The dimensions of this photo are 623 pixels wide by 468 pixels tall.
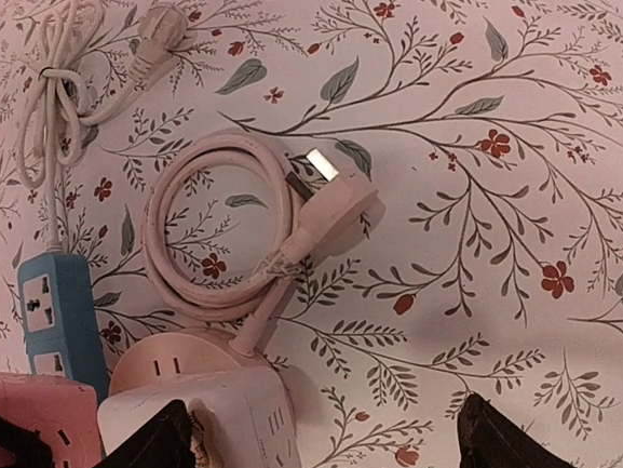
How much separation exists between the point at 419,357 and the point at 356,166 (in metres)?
0.099

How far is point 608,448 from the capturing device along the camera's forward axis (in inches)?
5.14

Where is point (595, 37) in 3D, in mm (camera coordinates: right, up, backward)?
(177, 123, -159)

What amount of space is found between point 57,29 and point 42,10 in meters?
0.151

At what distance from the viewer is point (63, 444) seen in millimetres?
111

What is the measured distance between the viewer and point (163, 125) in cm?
21.8

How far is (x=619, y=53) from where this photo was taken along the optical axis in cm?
15.4

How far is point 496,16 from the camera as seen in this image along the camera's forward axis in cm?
17.7

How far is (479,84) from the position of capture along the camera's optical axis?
17.4cm

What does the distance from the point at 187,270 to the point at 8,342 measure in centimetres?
21.2

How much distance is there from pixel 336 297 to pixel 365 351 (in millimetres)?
30

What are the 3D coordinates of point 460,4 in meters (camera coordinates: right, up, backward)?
(0.091, 0.140, -0.183)

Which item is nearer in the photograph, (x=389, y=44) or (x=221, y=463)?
(x=221, y=463)

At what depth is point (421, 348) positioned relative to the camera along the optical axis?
0.542ft

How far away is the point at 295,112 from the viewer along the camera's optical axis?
19.7 cm

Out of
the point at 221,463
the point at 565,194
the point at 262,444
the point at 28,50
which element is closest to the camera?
the point at 221,463

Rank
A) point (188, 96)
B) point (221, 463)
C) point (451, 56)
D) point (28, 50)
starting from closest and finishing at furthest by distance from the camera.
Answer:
point (221, 463) → point (451, 56) → point (188, 96) → point (28, 50)

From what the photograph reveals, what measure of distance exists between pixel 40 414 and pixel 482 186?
225 millimetres

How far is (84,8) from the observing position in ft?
0.888

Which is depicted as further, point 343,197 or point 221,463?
point 343,197

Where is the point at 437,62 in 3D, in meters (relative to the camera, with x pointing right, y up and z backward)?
(0.070, 0.096, -0.182)

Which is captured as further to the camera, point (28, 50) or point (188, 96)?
point (28, 50)

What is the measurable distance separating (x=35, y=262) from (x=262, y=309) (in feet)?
0.530
